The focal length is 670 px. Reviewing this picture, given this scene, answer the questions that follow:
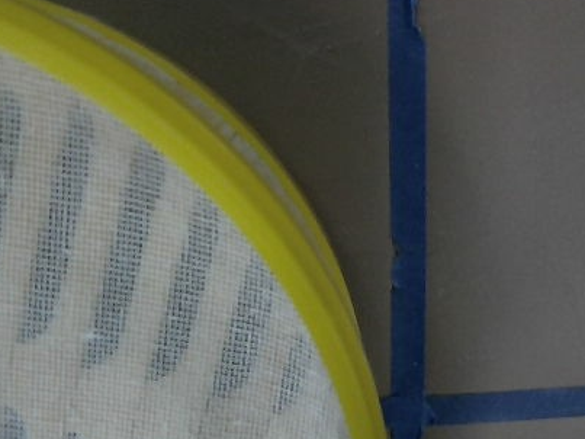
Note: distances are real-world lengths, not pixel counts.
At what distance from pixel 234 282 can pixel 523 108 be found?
90 millimetres

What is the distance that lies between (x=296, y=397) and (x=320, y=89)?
0.259ft

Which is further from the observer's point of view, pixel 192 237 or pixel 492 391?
pixel 492 391

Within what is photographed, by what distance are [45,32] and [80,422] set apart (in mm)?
100

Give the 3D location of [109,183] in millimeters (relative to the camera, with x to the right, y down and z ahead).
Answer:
(-41, -8, 155)

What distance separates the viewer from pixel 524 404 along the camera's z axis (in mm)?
197

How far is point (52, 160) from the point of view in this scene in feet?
0.505

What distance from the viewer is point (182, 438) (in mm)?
170

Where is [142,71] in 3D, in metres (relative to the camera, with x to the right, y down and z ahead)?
(-0.026, -0.026, 0.121)

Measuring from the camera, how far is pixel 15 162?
0.154 m

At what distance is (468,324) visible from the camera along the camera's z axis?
19.1 centimetres

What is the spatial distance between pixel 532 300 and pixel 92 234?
12.1 cm

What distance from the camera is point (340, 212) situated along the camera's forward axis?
0.184 metres

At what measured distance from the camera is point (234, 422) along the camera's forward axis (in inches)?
6.60

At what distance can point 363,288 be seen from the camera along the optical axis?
0.188 m

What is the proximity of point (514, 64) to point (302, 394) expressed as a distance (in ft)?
0.334

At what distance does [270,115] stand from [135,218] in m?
0.046

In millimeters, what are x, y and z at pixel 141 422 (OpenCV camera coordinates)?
(-38, 51, 170)

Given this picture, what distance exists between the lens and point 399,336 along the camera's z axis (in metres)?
0.192

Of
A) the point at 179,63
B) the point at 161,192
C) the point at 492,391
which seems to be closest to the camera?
the point at 161,192

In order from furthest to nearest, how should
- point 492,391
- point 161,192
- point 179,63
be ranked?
1. point 492,391
2. point 179,63
3. point 161,192

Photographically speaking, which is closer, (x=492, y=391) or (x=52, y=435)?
(x=52, y=435)

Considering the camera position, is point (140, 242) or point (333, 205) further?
point (333, 205)
